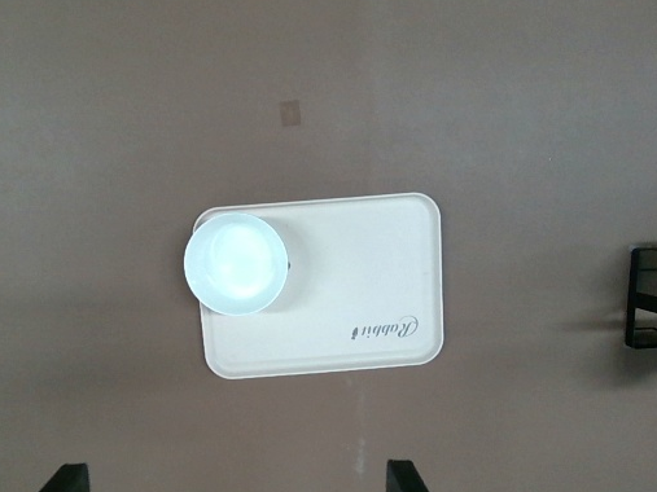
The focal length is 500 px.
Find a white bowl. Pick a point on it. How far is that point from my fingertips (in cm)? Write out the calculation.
Where the fingertips would meet: at (240, 471), depth ≈ 16.4 cm
White bowl: at (235, 255), depth ≈ 60.8 cm
Ahead = object depth − fingertip depth = 60.8 − 16.4 = 44.4 cm
Right of the fingertips ≈ -3.4 cm
Down from the fingertips ≈ -9.3 cm
Total distance = √(ahead² + right² + down²) = √(44.4² + (-3.4)² + (-9.3)²) = 45.5 cm
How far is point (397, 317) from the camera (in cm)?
64.1
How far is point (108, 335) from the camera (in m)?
0.643
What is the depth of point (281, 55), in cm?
59.2
